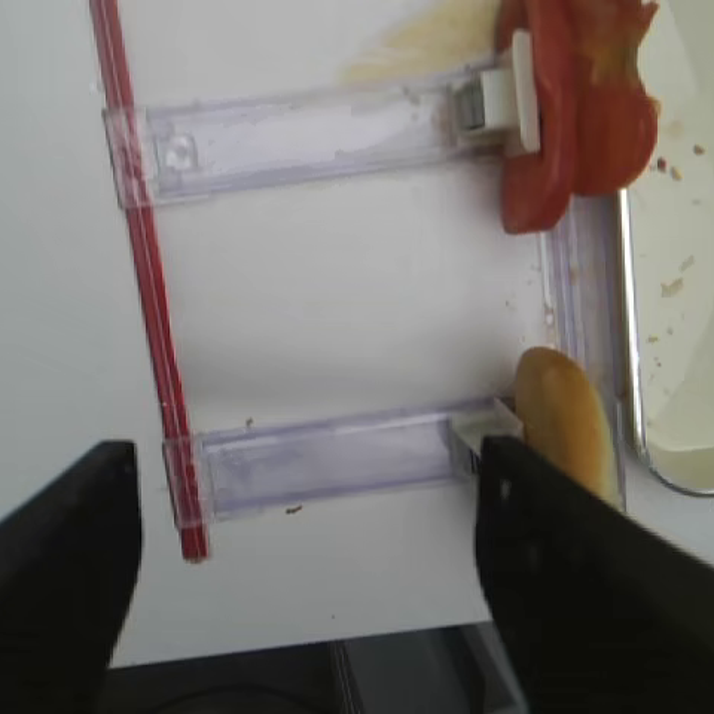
### How far does the hand need to go straight ahead to be even with the tomato slices located at (573,119)? In centimeters, please. A rough figure will do.
15 cm

### how far should the hand go to the side and up or down to be in front of the tomato slices located at (573,119)
In centimeters, please. A rough figure will do.
9 cm to the right and 4 cm up

